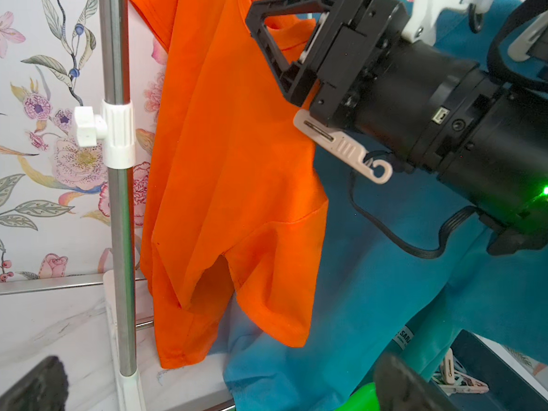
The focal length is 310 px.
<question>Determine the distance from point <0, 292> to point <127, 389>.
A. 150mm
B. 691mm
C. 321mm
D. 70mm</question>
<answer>C</answer>
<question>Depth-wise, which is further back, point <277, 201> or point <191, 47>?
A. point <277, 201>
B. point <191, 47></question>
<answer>B</answer>
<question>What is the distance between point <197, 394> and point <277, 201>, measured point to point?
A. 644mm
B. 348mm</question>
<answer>B</answer>
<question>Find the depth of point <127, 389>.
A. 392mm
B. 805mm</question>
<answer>A</answer>
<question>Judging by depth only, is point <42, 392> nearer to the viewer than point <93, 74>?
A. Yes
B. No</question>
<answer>A</answer>
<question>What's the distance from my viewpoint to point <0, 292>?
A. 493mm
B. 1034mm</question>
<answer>A</answer>
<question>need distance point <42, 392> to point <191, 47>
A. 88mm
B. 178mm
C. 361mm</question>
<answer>C</answer>
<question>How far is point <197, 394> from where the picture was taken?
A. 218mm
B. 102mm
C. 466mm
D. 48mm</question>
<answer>C</answer>
